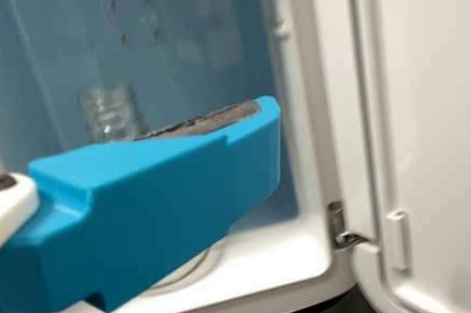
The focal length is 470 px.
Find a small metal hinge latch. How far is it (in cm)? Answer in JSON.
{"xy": [343, 238], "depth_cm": 29.3}
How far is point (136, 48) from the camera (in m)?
0.438
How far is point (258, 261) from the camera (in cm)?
34.6
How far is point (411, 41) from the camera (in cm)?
21.2
